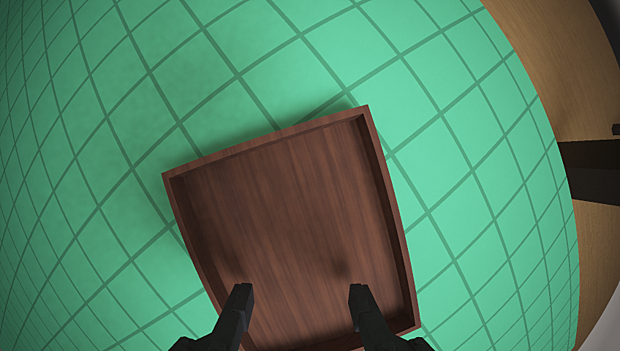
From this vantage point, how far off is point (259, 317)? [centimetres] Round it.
15cm
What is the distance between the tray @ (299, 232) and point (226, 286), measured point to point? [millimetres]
64mm
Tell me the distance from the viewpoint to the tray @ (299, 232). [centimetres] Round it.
15cm
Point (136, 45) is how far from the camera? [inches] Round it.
6in
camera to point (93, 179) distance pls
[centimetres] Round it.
14cm
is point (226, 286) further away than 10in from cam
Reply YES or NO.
NO
